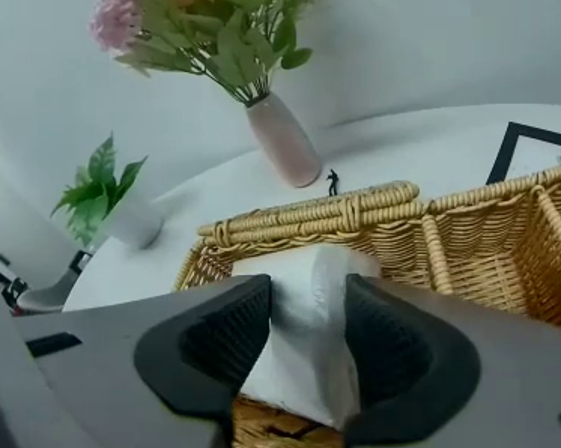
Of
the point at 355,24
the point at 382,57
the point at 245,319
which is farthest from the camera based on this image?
the point at 382,57

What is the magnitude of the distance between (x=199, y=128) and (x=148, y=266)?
0.279 metres

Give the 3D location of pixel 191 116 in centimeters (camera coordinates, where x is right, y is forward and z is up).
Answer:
(-18.0, 40.0, 20.2)

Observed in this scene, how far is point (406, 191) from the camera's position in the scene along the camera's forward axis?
135 mm

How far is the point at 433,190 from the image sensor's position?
220mm

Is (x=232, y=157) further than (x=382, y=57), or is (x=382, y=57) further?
(x=232, y=157)

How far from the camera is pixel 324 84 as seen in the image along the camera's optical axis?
29.7 centimetres

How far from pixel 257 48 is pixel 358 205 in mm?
168

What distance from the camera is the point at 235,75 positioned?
0.196 meters

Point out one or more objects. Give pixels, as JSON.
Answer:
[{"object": "white tissue", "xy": [306, 366]}]

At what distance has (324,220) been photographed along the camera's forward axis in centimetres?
15.7

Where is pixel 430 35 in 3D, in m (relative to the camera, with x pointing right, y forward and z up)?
(0.203, 0.195, 0.244)

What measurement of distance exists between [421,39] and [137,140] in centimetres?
61.4

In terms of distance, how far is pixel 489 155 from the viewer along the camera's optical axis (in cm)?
19.9

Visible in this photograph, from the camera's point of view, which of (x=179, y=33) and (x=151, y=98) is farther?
(x=151, y=98)

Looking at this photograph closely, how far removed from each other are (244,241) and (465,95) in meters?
0.383

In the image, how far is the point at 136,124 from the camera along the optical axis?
442 mm

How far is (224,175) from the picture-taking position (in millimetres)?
434
